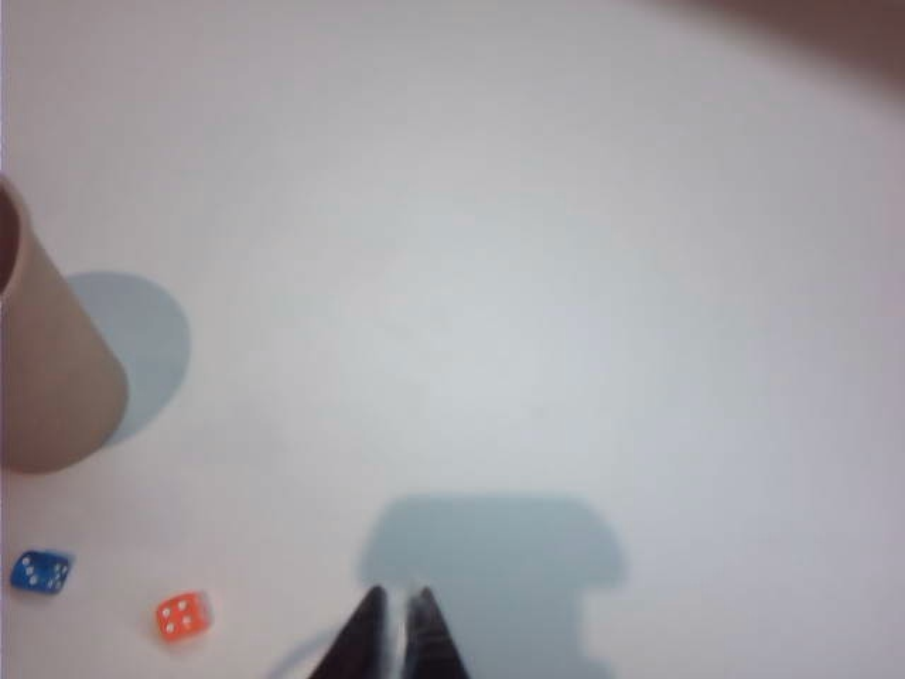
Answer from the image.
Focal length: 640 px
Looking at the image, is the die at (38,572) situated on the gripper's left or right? Measured against the claw, the die at (38,572) lies left.
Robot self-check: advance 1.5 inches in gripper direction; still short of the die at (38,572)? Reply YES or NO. YES.
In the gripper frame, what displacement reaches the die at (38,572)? The TCP reaches the die at (38,572) after a tool-frame translation of 5.0 inches to the left, 3.5 inches down and 2.8 inches forward.
